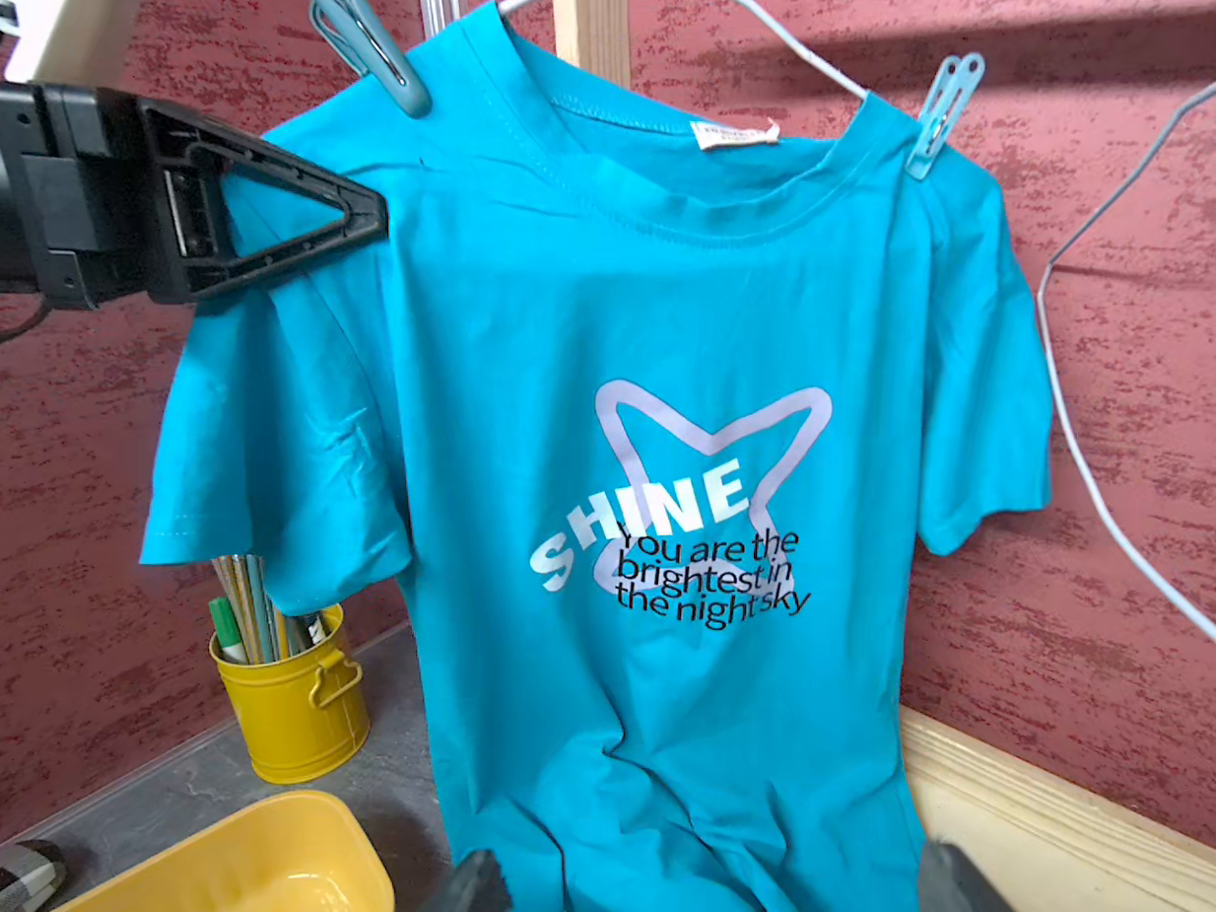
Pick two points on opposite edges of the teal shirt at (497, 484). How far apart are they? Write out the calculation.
Real span ≈ 40.6 cm
Endpoints: (169, 404), (907, 584)
Span in the image = √((907 − 169)² + (584 − 404)²) = 760 px
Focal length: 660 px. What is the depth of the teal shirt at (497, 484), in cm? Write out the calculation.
Depth = focal length × real span / span in the image = 660 × 40.6 / 760 = 35.3 cm
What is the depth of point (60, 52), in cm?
22.3
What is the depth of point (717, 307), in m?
0.37
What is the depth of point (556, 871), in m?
0.45
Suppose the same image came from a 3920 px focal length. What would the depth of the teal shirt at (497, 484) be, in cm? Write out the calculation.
Depth = focal length × real span / span in the image = 3920 × 40.6 / 760 = 209.4 cm
